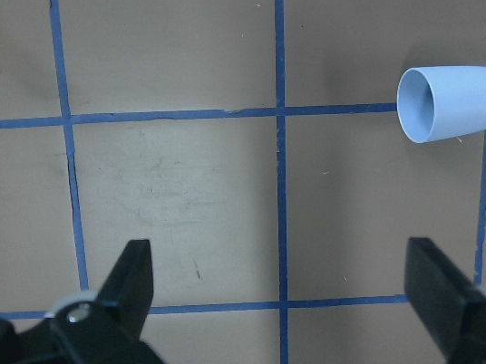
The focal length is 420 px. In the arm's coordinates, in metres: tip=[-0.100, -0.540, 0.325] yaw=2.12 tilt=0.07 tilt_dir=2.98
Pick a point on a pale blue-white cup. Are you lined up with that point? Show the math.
Pale blue-white cup: pixel (444, 101)
Where the gripper would land: (252, 135)
Gap right in the picture: about 0.182 m
Gap up in the picture: about 0.039 m
Picture right, in the arm's axes = (cos(yaw), sin(yaw)) = (cos(2.12), sin(2.12)) = (-0.522, 0.853)
Picture up, in the arm's axes = (-sin(yaw), cos(yaw)) = (-0.853, -0.522)
Move = gap right * picture right + gap up * picture up = 0.182 * (-0.522, 0.853) + 0.039 * (-0.853, -0.522) = (-0.128, 0.135) m
Target = tip + move = (-0.100, -0.540) + (-0.128, 0.135) = (-0.228, -0.405) m
Length of the move = sqrt((-0.128)^2 + 0.135^2) = 0.186 m
Lined up (within 0.02 m)? 0.186 >= 0.02, so no
